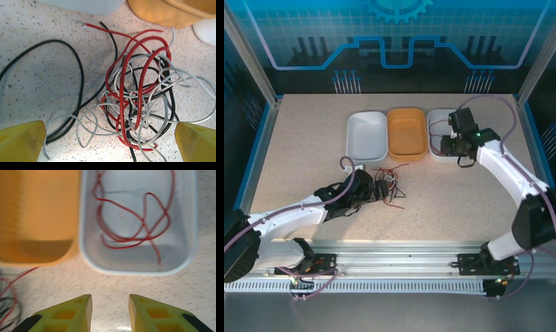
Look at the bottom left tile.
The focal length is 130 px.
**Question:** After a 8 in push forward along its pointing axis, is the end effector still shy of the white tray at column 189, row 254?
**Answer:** No

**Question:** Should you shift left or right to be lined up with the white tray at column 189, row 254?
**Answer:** Right

